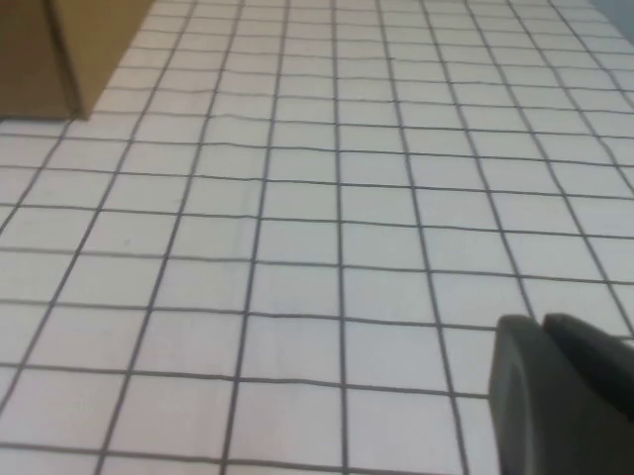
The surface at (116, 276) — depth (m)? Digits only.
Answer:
0.311
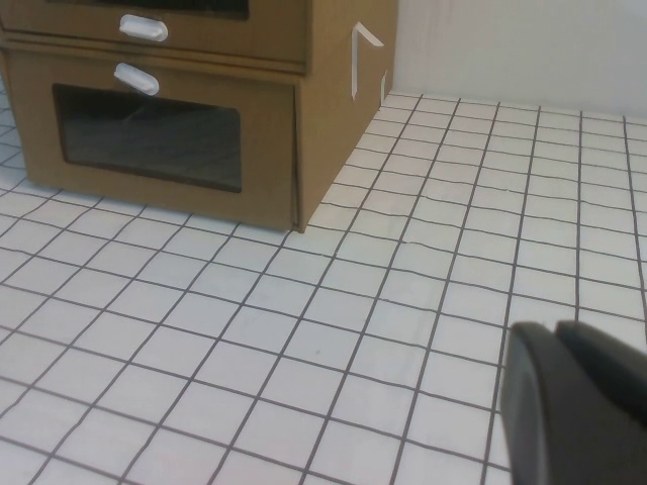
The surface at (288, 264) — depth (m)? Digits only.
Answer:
0.499
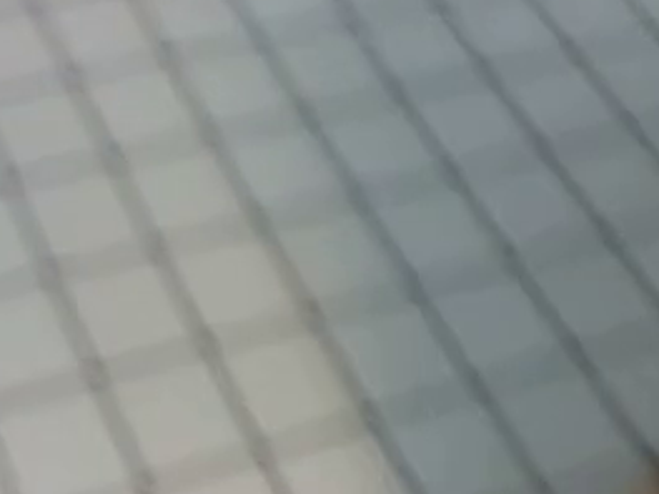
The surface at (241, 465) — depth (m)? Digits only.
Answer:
0.477
